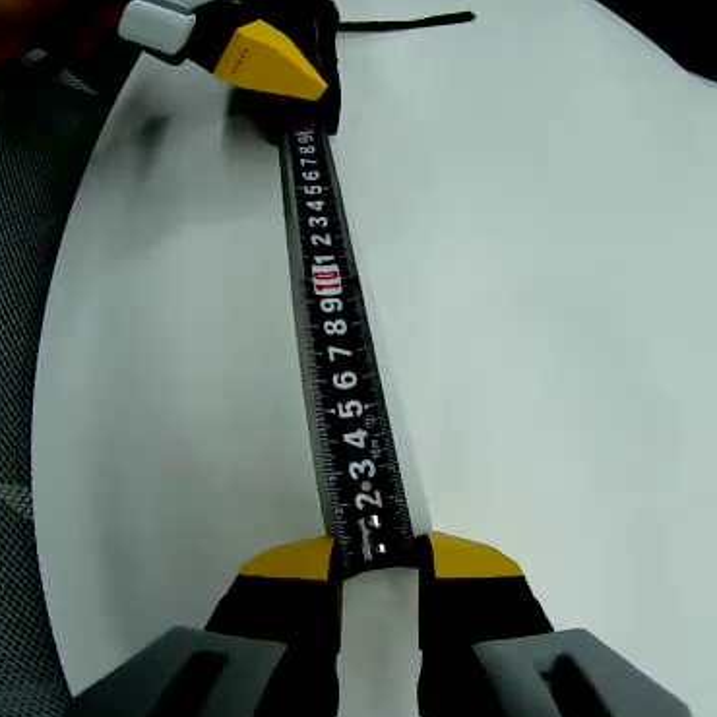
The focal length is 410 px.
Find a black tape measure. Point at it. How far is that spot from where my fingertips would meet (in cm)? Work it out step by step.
Where the fingertips would meet: at (394, 519), depth ≈ 12.5 cm
Black tape measure: at (353, 446), depth ≈ 11.8 cm
Ahead = object depth − fingertip depth = 11.8 − 12.5 = -0.7 cm
Right of the fingertips ≈ -1.3 cm
Down from the fingertips ≈ -2.8 cm
Straight-line distance = √(ahead² + right² + down²) = √((-0.7)² + (-1.3)² + (-2.8)²) = 3.2 cm
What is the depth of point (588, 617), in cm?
10.9
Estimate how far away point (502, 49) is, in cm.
23.7
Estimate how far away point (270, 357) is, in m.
0.15
